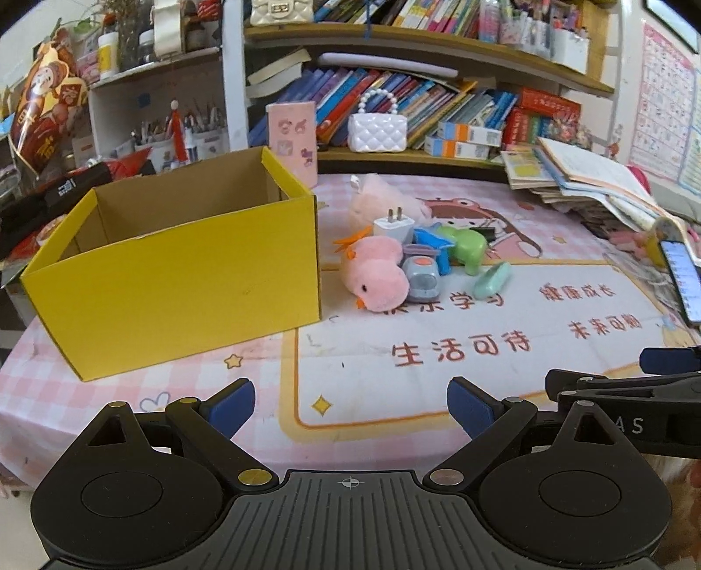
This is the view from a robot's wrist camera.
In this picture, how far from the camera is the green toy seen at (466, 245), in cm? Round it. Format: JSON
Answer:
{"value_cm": 34}
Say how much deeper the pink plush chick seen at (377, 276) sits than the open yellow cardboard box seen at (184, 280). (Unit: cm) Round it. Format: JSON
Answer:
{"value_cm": 7}
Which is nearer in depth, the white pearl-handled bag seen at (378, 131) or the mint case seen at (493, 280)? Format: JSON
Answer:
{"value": "mint case"}
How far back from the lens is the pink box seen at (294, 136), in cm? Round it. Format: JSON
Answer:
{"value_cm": 50}
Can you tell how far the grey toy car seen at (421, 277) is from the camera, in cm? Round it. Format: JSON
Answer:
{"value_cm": 30}
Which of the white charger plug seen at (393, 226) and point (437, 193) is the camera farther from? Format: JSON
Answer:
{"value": "point (437, 193)"}
